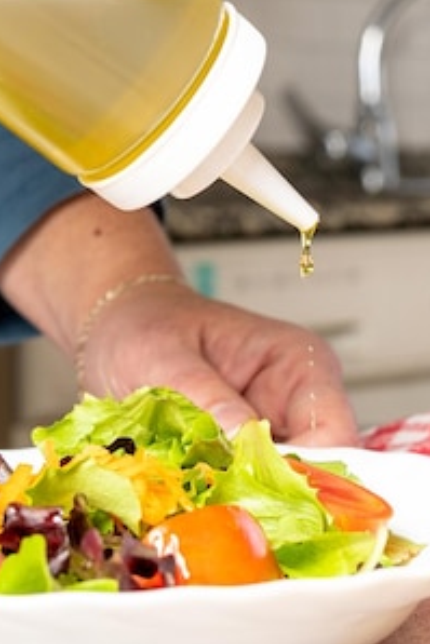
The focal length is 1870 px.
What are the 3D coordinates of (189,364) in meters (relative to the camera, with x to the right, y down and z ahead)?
(-0.01, 0.02, 1.04)

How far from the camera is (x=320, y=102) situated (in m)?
3.10

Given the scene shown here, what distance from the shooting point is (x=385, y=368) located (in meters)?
2.37

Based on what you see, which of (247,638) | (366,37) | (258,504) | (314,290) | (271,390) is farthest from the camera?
(366,37)

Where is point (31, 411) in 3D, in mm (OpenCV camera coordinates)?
(-200, 98, 2063)

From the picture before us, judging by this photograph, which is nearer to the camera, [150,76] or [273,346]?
[150,76]

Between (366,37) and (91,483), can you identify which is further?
(366,37)

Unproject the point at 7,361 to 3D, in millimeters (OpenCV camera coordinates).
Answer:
(-223, 43, 2032)

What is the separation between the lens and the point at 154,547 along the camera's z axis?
0.64 meters

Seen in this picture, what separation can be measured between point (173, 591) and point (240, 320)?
511mm

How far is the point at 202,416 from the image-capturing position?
794mm

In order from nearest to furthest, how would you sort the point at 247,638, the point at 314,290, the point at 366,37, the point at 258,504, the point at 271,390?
the point at 247,638 < the point at 258,504 < the point at 271,390 < the point at 314,290 < the point at 366,37

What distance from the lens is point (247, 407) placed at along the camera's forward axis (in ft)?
3.18

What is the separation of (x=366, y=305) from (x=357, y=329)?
1.2 inches

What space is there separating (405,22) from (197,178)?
2.62 m

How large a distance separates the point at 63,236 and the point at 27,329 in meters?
0.10

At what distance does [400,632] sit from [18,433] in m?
1.39

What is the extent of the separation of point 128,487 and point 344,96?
8.23 ft

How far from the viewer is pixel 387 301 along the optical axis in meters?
2.36

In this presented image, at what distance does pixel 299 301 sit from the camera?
2.27 m

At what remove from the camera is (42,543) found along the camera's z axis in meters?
0.62

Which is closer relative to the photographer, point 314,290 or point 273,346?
point 273,346

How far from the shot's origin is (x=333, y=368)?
105cm
